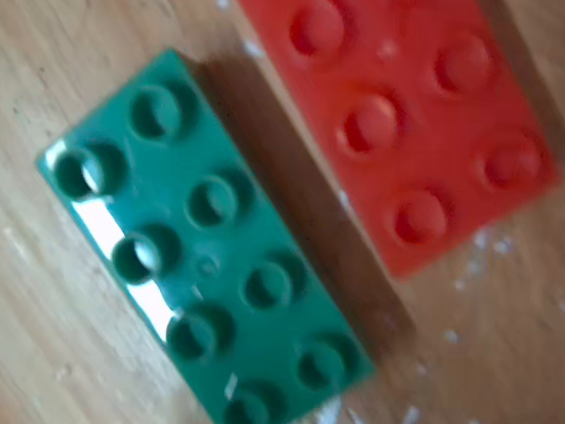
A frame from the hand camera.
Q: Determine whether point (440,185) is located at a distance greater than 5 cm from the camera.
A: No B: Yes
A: B
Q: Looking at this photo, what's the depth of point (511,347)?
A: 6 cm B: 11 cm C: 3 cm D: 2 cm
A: B
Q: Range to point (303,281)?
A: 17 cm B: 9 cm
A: B
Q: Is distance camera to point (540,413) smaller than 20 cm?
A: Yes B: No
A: A
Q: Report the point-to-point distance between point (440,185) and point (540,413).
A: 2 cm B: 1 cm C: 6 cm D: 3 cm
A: C
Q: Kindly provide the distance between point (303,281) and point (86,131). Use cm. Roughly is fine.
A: 4 cm
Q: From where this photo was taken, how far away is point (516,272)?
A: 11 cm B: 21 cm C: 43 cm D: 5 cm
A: A
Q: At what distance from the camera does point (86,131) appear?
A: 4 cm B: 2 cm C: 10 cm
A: C
